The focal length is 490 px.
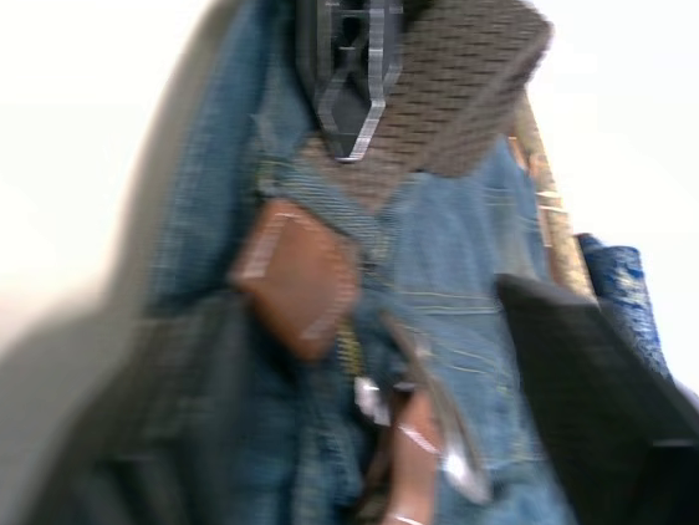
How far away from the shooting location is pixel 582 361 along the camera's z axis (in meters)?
0.071

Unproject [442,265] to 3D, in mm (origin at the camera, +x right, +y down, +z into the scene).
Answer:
(39, 1, 212)

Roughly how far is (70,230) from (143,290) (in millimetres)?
16

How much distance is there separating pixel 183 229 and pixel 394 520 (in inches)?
3.00

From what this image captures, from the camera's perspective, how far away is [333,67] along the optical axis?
0.127m

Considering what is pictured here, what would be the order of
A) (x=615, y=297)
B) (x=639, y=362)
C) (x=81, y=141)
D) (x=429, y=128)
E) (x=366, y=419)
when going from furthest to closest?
(x=615, y=297)
(x=429, y=128)
(x=366, y=419)
(x=81, y=141)
(x=639, y=362)

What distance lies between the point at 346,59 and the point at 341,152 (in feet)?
0.078

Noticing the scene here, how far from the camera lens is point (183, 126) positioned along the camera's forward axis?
0.354ft

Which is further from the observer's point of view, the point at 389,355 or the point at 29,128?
the point at 389,355

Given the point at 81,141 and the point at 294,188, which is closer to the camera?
the point at 81,141

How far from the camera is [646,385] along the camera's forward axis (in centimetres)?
6.7

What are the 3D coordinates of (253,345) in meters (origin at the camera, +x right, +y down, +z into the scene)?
(-0.020, 0.017, 0.100)

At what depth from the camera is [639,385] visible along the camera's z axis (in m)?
0.067

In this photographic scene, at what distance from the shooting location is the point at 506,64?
5.94 inches

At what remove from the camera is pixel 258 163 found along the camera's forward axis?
0.413 ft

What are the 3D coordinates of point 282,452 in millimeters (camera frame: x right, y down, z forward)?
(-14, 39, 101)

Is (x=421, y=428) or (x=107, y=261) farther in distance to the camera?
(x=421, y=428)

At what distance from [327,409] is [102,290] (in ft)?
0.175

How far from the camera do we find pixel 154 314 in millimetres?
91

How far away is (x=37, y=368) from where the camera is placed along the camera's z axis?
2.95 inches

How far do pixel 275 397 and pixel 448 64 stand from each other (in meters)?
0.110

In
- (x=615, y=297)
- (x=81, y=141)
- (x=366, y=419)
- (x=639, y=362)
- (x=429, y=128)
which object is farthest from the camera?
(x=615, y=297)

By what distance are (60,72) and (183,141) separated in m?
0.026
